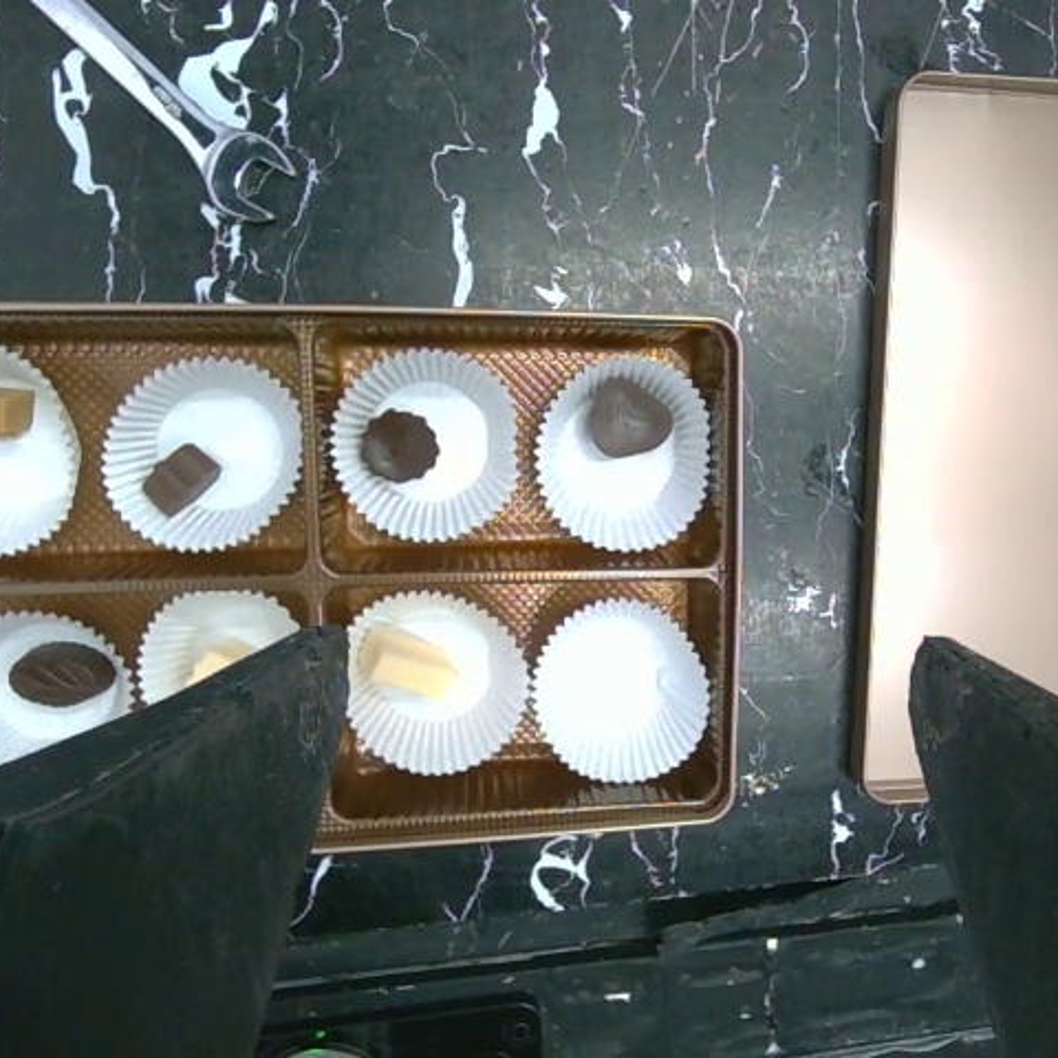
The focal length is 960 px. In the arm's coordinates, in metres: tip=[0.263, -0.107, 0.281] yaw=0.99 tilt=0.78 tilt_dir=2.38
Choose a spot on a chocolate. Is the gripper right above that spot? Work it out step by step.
Chocolate: pixel (62, 673)
Going straight down, the gripper lands at: (530, 514)
Gap right in the image ≈ -0.184 m
Gap up in the image ≈ -0.061 m
Image right, in the arm's axes = (cos(yaw), sin(yaw)) = (cos(0.99), sin(0.99)) = (0.549, 0.836)
Image up, in the arm's axes = (-sin(yaw), cos(yaw)) = (-0.836, 0.549)
Move = gap right × image right + gap up × image up = -0.184 × (0.549, 0.836) + (-0.061) × (-0.836, 0.549) = (-0.050, -0.187) m
Goal = tip + move = (0.263, -0.107) + (-0.050, -0.187) = (0.213, -0.294) m
Length of the move = √((-0.050)² + (-0.187)²) = 0.194 m
Lined up (within 0.02 m)? 0.194 ≥ 0.02, so no
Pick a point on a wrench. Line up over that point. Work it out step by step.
Wrench: pixel (225, 148)
Going straight down, the gripper lands at: (530, 514)
Gap right in the image ≈ -0.117 m
Gap up in the image ≈ 0.143 m
Image right, in the arm's axes = (cos(yaw), sin(yaw)) = (cos(0.99), sin(0.99)) = (0.549, 0.836)
Image up, in the arm's axes = (-sin(yaw), cos(yaw)) = (-0.836, 0.549)
Move = gap right × image right + gap up × image up = -0.117 × (0.549, 0.836) + 0.143 × (-0.836, 0.549) = (-0.184, -0.019) m
Goal = tip + move = (0.263, -0.107) + (-0.184, -0.019) = (0.079, -0.126) m
Length of the move = √((-0.184)² + (-0.019)²) = 0.185 m
Lined up already (within 0.02 m)? 0.185 ≥ 0.02, so no
